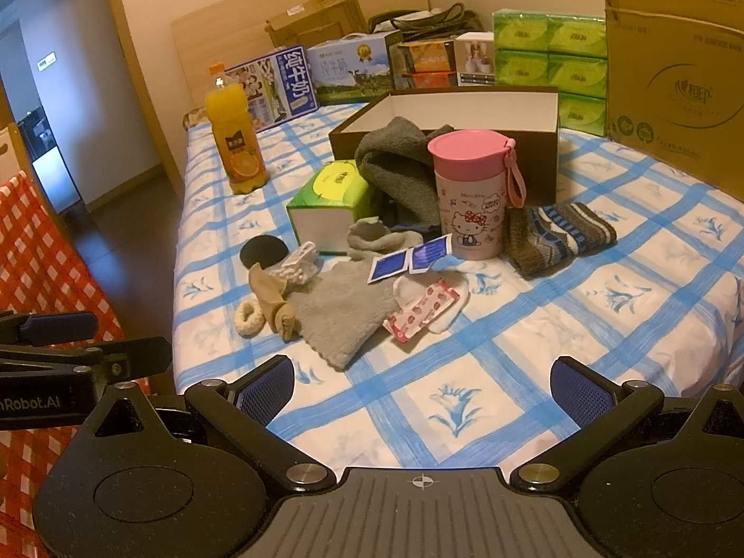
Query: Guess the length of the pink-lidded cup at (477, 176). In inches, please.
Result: 6.1 in.
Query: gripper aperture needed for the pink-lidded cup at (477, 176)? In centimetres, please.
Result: 10.0 cm.
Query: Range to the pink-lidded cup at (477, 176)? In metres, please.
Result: 0.416 m.
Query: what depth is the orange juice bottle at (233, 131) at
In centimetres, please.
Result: 67.8 cm.
